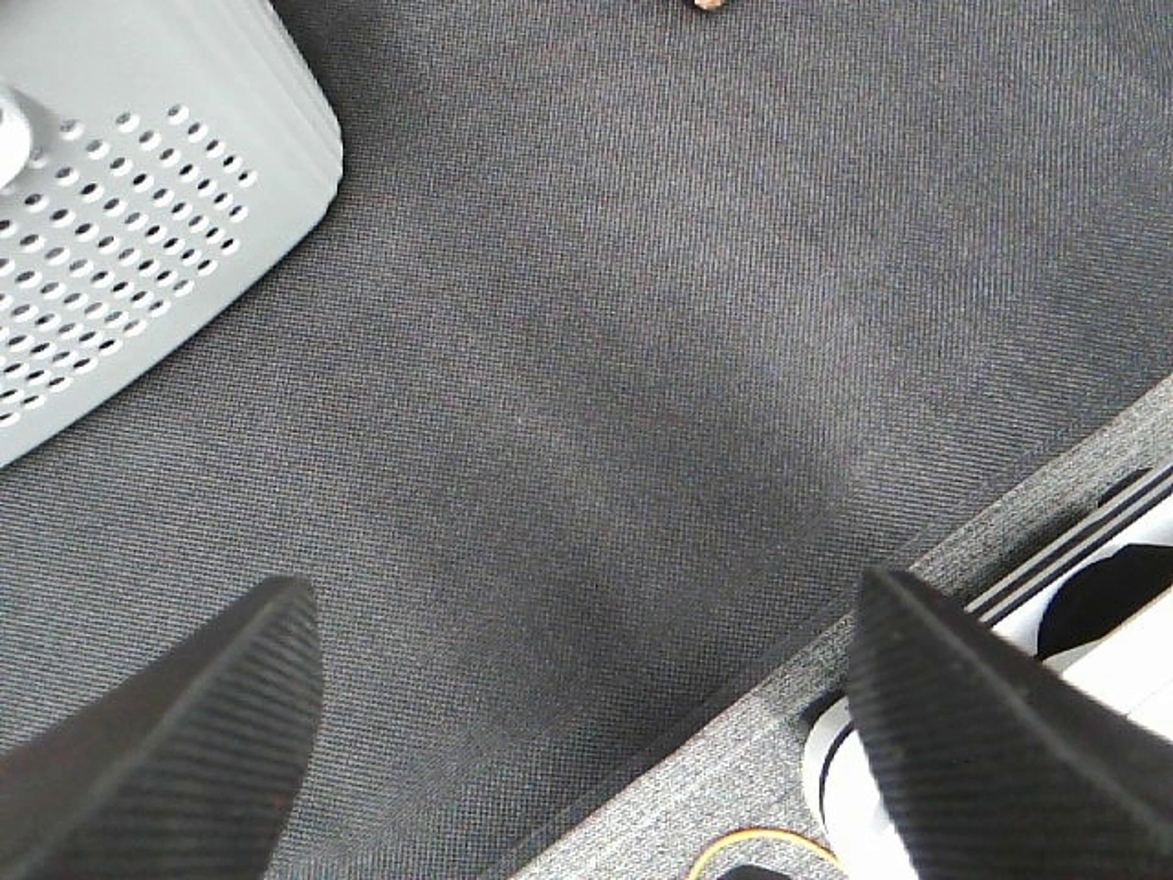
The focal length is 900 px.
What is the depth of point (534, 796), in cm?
29.4
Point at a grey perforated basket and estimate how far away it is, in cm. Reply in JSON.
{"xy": [169, 127], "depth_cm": 24.7}
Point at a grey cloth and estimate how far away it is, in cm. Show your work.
Pixel: (679, 312)
Endpoints: (57, 439), (1078, 439)
Span in pixels = 1078 − 57 = 1021 px
True span ≈ 36.0 cm
Depth = focal length × true span / span in pixels = 900 × 36.0 / 1021 = 31.7 cm
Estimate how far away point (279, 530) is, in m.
0.321
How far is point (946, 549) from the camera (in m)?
0.300
